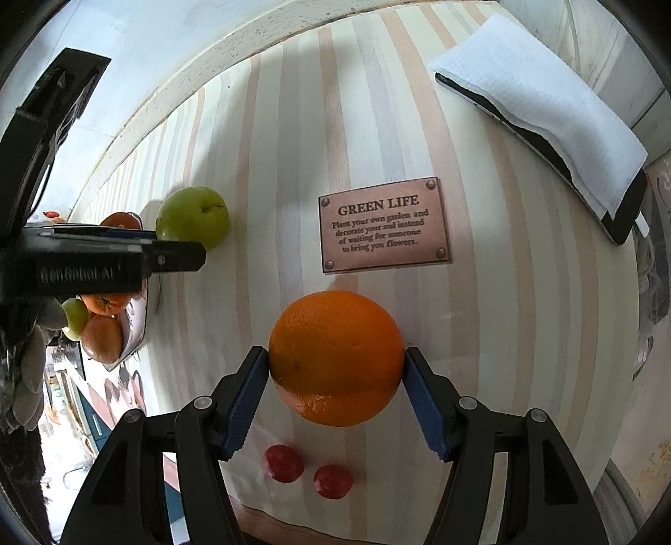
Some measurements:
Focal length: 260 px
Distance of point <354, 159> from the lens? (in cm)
14.7

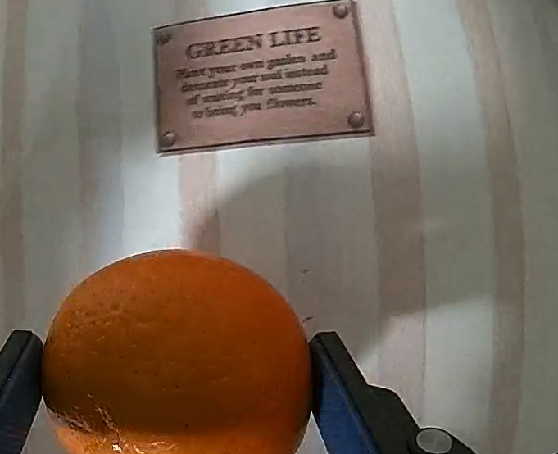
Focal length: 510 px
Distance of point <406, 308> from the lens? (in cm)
15.5

